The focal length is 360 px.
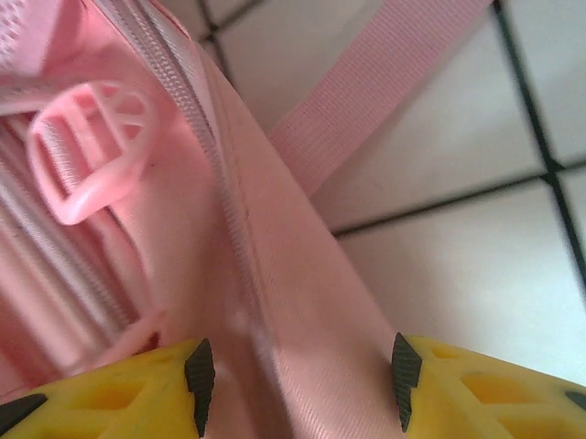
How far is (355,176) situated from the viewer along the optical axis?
14.0cm

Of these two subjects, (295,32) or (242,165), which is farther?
(295,32)

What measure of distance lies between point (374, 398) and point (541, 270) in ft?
0.234

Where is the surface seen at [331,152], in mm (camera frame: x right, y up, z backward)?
(15, 28, -142)

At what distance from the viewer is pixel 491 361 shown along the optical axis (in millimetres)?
73

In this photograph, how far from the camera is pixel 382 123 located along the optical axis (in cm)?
13.1

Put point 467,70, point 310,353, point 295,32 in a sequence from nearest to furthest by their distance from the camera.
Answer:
point 310,353, point 467,70, point 295,32

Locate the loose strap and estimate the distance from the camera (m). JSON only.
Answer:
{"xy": [394, 78], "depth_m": 0.126}

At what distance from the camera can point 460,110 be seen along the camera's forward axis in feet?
0.389

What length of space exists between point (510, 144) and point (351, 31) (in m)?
0.068

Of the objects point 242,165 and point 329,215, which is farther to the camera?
point 329,215

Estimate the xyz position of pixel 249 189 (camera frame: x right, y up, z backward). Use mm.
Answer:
(-13, 10, -106)

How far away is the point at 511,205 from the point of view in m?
0.117

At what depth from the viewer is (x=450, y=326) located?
13.3 cm

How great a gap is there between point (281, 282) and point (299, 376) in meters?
0.024

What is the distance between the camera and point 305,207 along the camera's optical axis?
0.361 ft

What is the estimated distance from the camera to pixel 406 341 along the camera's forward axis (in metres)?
0.084

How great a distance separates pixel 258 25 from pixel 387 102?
0.064 meters

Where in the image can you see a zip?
[203,137]
